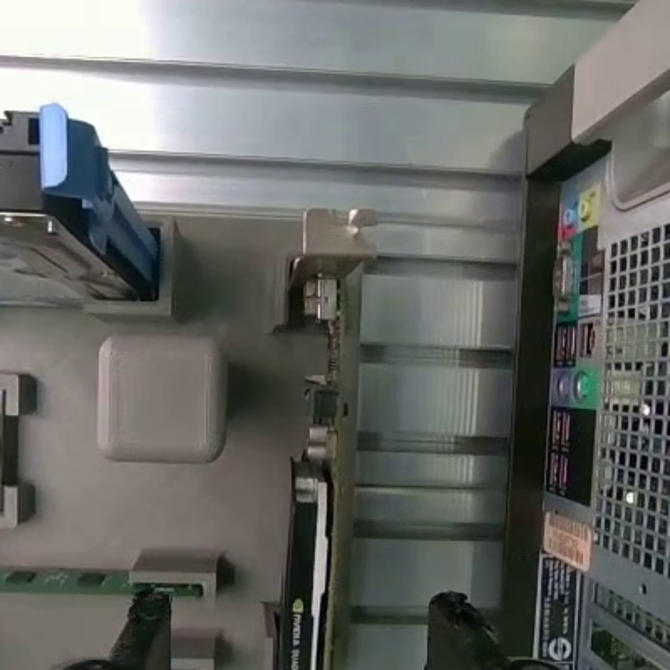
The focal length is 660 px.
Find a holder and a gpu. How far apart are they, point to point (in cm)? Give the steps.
Holder: pixel (166, 402), depth ≈ 14.9 cm
Gpu: pixel (317, 501), depth ≈ 21.7 cm
Offset across the image ≈ 5.0 cm
Depth offset = 21.7 - 14.9 = 6.8 cm
Distance = √(offset across the image² + depth offset²) = √(5.0² + 6.8²) = 8.4 cm
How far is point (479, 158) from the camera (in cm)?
29.4
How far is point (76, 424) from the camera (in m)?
0.29
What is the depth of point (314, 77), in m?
0.29
